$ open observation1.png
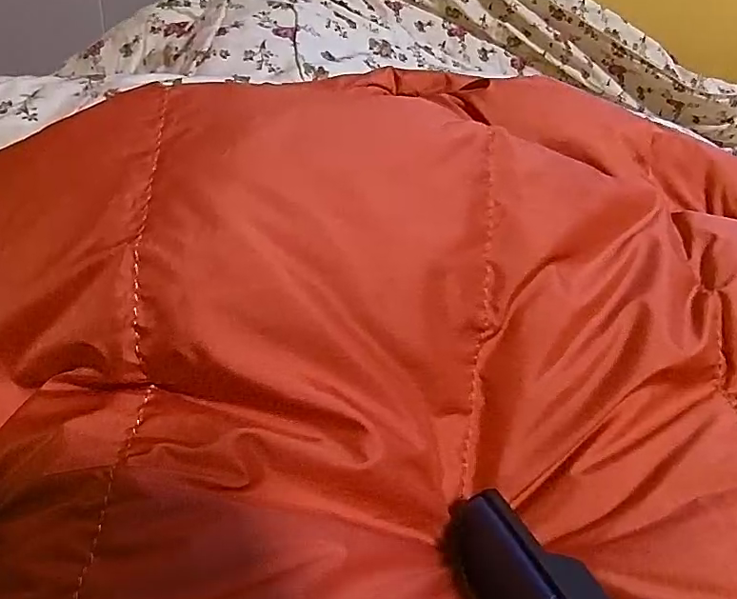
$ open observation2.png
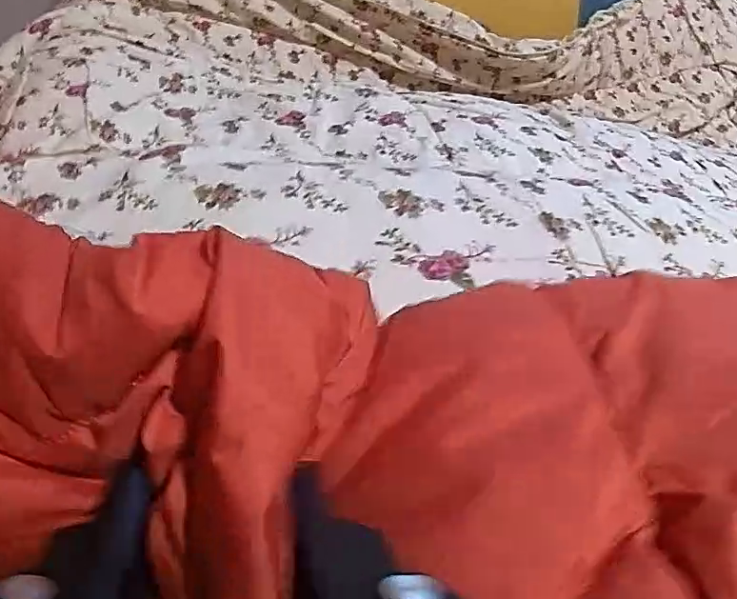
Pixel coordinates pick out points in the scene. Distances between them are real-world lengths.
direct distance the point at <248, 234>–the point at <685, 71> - 1047mm
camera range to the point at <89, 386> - 111mm
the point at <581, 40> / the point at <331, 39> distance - 418mm
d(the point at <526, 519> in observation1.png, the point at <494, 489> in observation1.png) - 10mm
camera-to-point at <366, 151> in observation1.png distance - 122mm
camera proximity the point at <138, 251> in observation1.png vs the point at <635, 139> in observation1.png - The point at <138, 251> in observation1.png
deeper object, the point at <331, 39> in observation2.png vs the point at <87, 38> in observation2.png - The point at <331, 39> in observation2.png
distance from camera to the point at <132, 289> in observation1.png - 98mm
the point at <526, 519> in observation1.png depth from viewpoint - 109mm
